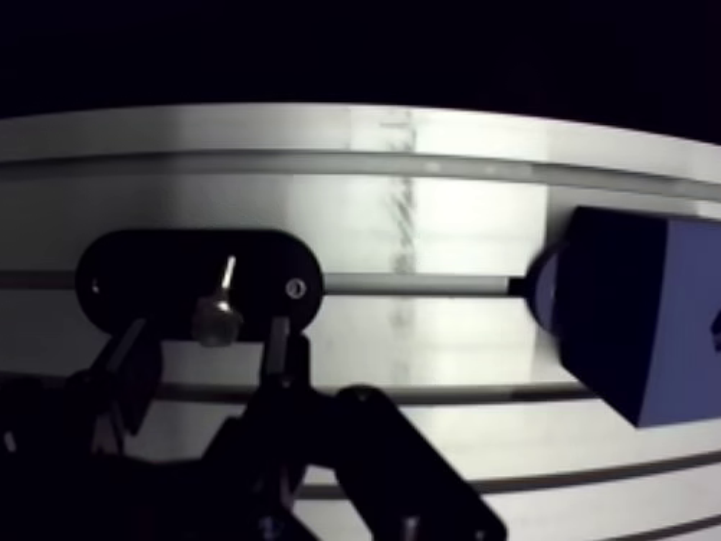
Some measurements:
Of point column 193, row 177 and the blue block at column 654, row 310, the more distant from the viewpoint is point column 193, row 177.
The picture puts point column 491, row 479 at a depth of 10.2 inches.
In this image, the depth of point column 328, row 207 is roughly 8.7 inches.
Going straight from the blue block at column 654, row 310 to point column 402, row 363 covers 4.3 inches.
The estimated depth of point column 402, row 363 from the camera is 9.3 inches.
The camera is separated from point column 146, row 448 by 9.1 inches.
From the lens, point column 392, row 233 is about 8.9 inches away.
